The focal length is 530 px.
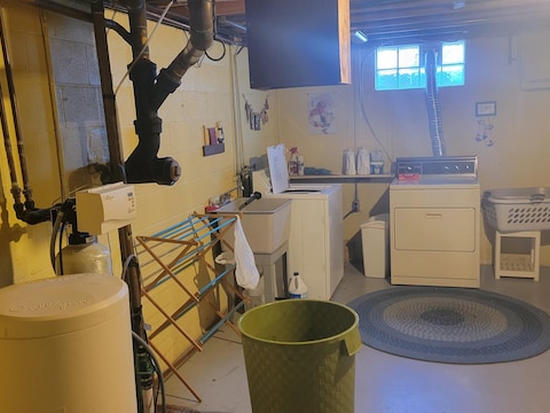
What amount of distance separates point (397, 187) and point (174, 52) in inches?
81.1

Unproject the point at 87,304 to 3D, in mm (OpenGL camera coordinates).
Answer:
(-530, -277, -1494)

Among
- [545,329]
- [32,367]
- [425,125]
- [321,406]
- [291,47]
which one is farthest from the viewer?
[425,125]

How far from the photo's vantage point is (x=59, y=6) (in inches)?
87.1

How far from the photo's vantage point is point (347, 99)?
16.6ft

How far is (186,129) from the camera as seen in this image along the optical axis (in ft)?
10.8

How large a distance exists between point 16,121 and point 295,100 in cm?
352

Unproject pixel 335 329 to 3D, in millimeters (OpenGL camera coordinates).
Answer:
(252, -515, -2201)

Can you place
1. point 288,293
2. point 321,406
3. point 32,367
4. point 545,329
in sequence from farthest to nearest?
point 288,293 > point 545,329 > point 321,406 > point 32,367

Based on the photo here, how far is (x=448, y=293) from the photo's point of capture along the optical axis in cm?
416

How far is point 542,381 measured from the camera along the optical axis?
9.21ft

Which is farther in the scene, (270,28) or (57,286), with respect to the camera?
(270,28)

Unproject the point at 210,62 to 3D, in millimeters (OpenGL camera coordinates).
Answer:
(-450, 1000, -3666)

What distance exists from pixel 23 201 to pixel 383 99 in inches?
146

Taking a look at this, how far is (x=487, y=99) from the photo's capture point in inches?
185

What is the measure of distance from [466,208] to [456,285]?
64cm

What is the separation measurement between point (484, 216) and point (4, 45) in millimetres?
4139

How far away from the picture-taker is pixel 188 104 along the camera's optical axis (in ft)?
10.9

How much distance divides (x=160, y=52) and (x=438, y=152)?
273 cm

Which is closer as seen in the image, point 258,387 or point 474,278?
point 258,387

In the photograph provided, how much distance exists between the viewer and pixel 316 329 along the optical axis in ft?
7.40

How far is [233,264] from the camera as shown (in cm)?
349

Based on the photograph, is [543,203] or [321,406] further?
[543,203]
